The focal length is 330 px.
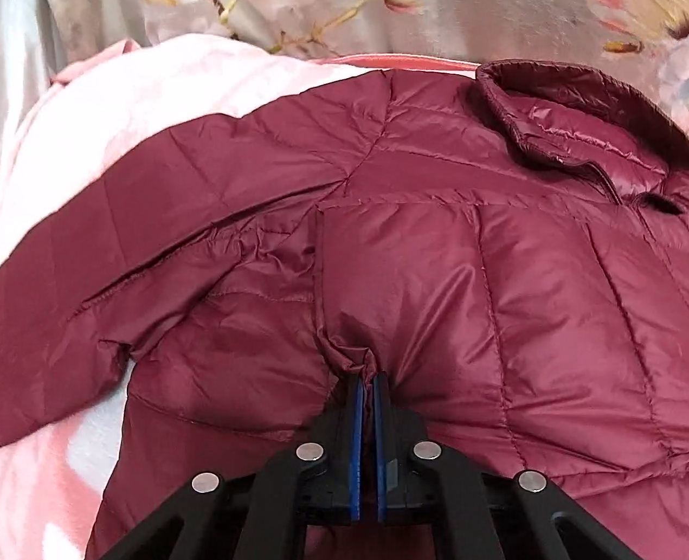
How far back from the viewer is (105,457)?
0.346 ft

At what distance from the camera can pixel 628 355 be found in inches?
3.63

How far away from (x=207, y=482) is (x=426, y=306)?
84mm

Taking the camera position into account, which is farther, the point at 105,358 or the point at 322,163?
the point at 322,163

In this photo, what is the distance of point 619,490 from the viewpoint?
0.219 feet

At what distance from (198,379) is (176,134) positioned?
18.0 cm

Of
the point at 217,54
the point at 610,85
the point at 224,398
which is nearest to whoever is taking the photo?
the point at 224,398

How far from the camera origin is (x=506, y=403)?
8.9 cm

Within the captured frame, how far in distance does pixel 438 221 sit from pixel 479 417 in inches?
3.03

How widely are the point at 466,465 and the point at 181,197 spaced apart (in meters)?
0.177

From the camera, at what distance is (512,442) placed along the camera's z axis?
84mm

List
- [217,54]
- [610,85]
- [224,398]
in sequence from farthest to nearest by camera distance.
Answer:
[217,54] > [610,85] > [224,398]

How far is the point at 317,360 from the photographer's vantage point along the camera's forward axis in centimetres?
11.2

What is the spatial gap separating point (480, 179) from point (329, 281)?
0.107 meters

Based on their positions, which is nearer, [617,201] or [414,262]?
[414,262]

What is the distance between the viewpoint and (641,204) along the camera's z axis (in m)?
0.165

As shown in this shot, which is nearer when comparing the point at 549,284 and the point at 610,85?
the point at 549,284

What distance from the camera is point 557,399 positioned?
8.6 cm

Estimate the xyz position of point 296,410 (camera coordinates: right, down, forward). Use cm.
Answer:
(-1.6, 4.1, 10.0)

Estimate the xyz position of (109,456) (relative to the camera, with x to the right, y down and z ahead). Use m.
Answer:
(-0.106, 0.074, 0.106)

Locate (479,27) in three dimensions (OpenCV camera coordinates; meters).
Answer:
(0.140, -0.284, 0.272)

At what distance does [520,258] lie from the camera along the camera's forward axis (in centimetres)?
11.5
